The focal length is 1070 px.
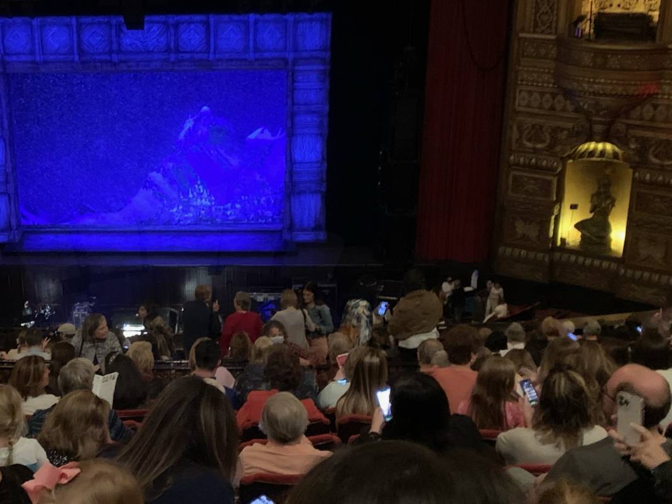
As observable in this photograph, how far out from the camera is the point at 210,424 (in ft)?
9.11

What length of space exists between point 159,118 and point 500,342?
6248mm

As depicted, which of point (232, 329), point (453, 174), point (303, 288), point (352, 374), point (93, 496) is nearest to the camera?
point (93, 496)

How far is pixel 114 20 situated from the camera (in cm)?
1197

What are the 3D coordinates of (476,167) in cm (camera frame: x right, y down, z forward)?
(149, -90, 1197)

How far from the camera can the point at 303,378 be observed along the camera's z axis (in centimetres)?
545

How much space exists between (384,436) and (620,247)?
8566 millimetres

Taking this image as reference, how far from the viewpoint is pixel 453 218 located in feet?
39.8

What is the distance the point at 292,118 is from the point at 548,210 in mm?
3073

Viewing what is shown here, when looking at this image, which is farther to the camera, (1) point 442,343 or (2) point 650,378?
(1) point 442,343

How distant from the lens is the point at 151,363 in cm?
617

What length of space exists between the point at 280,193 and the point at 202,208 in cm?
95

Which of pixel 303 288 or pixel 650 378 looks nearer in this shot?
pixel 650 378

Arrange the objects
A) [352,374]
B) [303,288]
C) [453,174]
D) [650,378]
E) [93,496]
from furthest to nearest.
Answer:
[453,174] → [303,288] → [352,374] → [650,378] → [93,496]

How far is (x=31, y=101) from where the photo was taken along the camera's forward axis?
12426 mm

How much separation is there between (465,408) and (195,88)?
27.9ft

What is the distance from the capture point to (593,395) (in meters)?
3.86

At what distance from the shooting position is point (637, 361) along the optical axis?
17.2 ft

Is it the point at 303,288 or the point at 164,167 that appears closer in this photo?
the point at 303,288

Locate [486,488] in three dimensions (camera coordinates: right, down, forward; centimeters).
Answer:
(17, 27, 125)

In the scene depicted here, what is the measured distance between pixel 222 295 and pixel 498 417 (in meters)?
7.45

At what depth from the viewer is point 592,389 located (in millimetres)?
3896

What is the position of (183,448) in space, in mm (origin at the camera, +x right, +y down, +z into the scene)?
(-398, 516, 2764)
